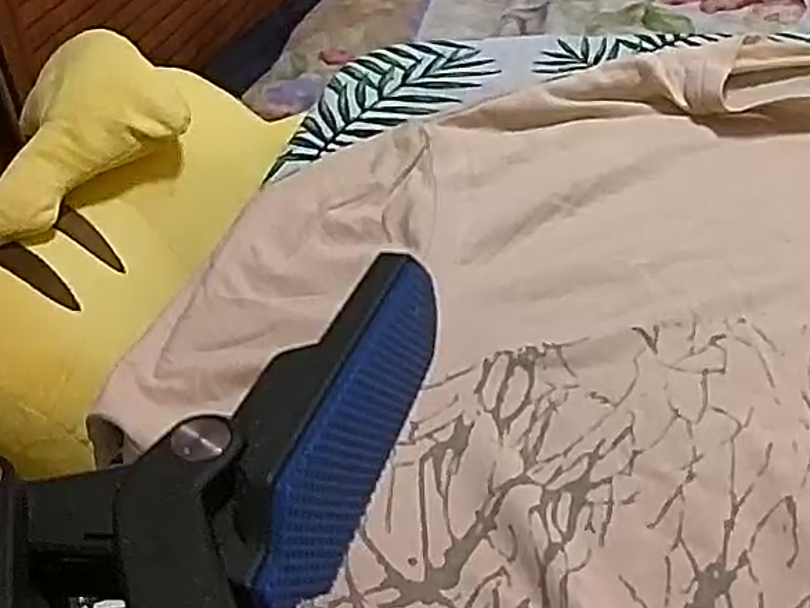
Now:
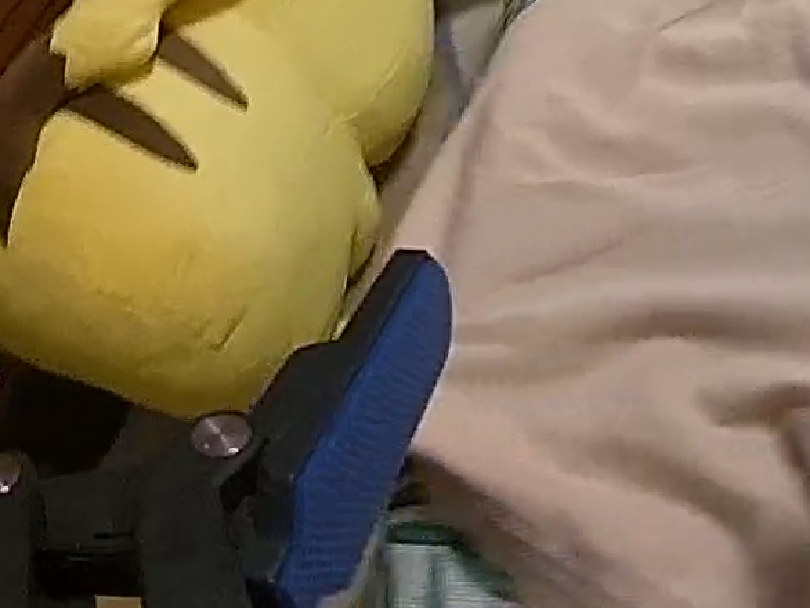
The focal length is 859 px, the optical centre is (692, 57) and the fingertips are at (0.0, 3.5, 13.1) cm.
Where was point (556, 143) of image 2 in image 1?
[246, 275]
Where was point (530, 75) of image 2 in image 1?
[245, 235]
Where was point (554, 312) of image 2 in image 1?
[214, 368]
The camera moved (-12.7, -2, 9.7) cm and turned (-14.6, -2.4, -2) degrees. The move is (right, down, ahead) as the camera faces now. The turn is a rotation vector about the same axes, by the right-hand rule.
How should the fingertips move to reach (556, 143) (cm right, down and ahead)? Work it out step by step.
In image 1: (246, 275)
Lens distortion: too large to triangulate
Estimated depth ≈ 21.5 cm
Right of the camera = (x − centre x) × depth / focal length = (556 − 692) × 21.5 / 859 = -3.4 cm
Down from the camera = (y − centre y) × depth / focal length = (143 − 57) × 21.5 / 859 = 2.2 cm
Offset = (right, down, depth) − fingertips = (-3.4, 2.2, 21.5) − (0.0, 3.5, 13.1) = (-3.4, -1.3, 8.4) cm
Would the fingertips close on that exact spot? no
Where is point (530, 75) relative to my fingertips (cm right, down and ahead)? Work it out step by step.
In image 1: (245, 235)
Lens distortion: too large to triangulate
Estimated depth ≈ 23.3 cm
Right of the camera = (x − centre x) × depth / focal length = (530 − 692) × 23.3 / 859 = -4.4 cm
Down from the camera = (y − centre y) × depth / focal length = (75 − 57) × 23.3 / 859 = 0.5 cm
Offset = (right, down, depth) − fingertips = (-4.4, 0.5, 23.3) − (0.0, 3.5, 13.1) = (-4.4, -3.0, 10.2) cm
Would the fingertips close on that exact spot? no
